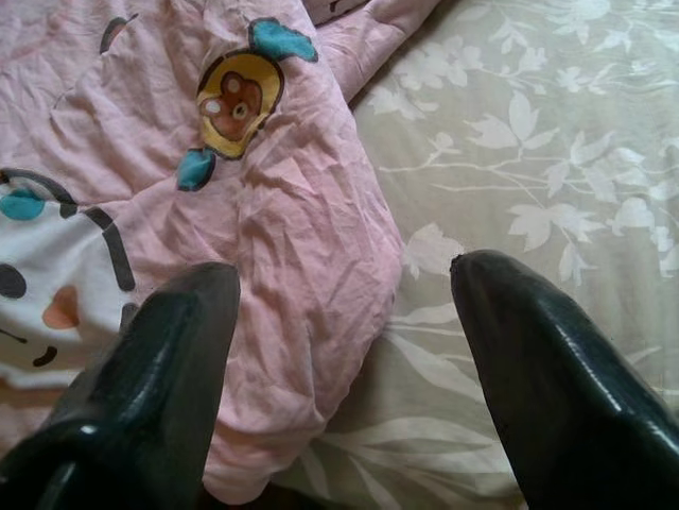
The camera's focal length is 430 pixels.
The surface at (346, 154) from the surface at (352, 218), distance in cm?
4.2 cm
farther from camera: the surface at (137, 287) than the surface at (311, 283)? Answer yes or no.
Yes
From this vantage point, how far off is the surface at (346, 154) in cm?
25.9 cm
Find out if the surface at (191, 145) is farther than 20 cm from the camera
Answer yes or no.
Yes
Distance of the surface at (499, 491) from the lens in cm?
25.9 cm
Give the depth of the surface at (352, 218) relative to the camera. Answer in cm.
24.7 cm
Camera distance of the surface at (345, 316) in cm?
23.0 cm
